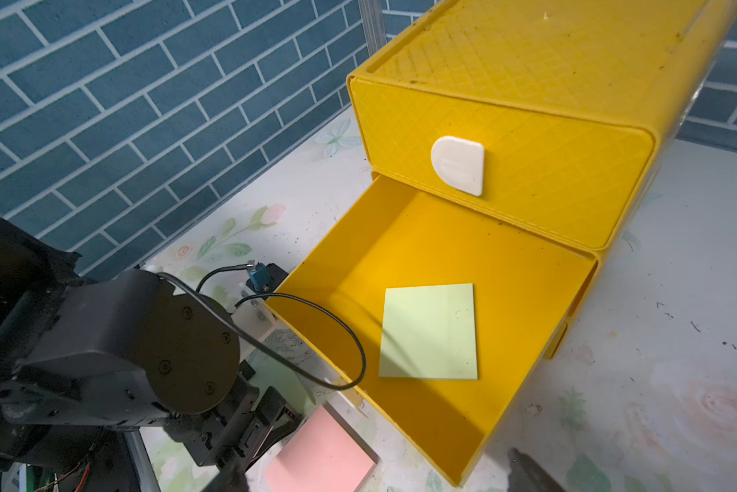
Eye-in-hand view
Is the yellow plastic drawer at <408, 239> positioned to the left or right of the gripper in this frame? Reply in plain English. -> From what I can see, right.
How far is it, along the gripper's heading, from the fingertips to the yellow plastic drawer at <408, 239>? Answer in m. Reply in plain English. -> That'd be 0.245 m.
